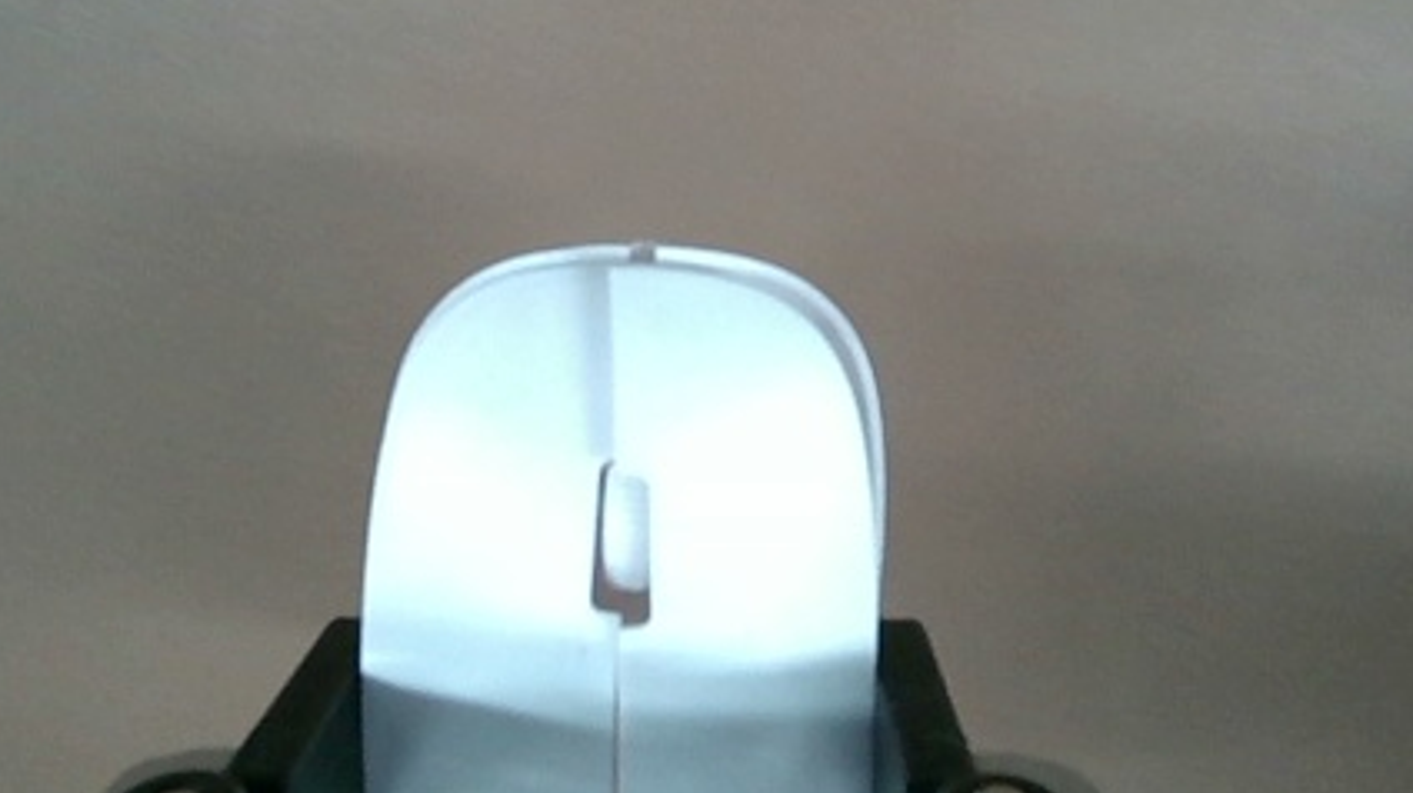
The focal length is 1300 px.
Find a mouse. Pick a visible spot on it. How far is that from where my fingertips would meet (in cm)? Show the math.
Where the fingertips would meet: at (622, 725), depth ≈ 16.4 cm
Mouse: at (631, 471), depth ≈ 14.0 cm
Forward = object depth - fingertip depth = 14.0 - 16.4 = -2.4 cm
Right of the fingertips ≈ 0.2 cm
Down from the fingertips ≈ -3.7 cm
Distance = sqrt(forward^2 + right^2 + down^2) = sqrt((-2.4)^2 + 0.2^2 + (-3.7)^2) = 4.4 cm
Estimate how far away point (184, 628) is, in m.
0.31
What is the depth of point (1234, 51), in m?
0.28
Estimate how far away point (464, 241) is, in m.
0.30
